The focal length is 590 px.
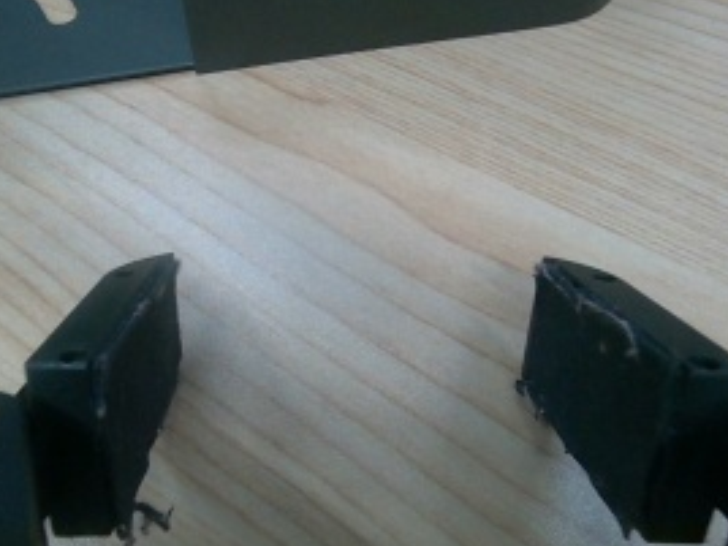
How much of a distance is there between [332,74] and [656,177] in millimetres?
76

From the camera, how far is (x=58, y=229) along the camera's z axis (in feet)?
0.377

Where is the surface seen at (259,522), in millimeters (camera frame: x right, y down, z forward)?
(-17, 40, 93)

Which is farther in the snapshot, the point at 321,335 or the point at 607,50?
the point at 607,50

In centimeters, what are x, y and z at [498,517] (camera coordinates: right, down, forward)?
(2.1, 3.9, 9.8)

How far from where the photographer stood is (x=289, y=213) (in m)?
0.122

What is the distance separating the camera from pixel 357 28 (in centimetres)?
14.1

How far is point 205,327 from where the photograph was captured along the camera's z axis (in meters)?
0.108

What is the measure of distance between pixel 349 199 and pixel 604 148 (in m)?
0.060

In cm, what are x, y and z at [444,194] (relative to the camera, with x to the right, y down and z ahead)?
(1.7, -1.7, 12.9)

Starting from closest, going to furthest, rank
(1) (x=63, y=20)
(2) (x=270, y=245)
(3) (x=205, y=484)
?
1. (3) (x=205, y=484)
2. (2) (x=270, y=245)
3. (1) (x=63, y=20)

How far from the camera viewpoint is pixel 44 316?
0.106 m

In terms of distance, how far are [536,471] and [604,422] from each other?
1.14 inches

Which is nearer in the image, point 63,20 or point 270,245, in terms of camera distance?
point 270,245

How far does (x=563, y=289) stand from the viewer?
0.283ft

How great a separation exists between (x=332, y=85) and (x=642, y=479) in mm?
106

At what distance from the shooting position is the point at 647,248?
0.127 metres

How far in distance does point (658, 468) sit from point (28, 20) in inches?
6.45

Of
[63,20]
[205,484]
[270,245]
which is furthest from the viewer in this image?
[63,20]

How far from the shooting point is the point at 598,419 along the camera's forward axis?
7.8 cm

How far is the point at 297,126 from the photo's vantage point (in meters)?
0.134

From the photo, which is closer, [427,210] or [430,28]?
[427,210]
